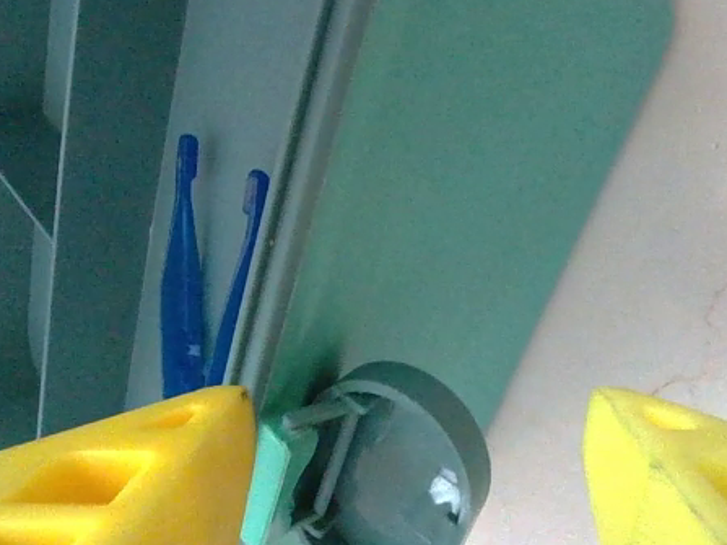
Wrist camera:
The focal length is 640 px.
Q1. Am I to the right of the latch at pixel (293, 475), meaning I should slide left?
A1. Yes.

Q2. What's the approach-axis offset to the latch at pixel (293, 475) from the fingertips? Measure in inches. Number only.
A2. 0.3

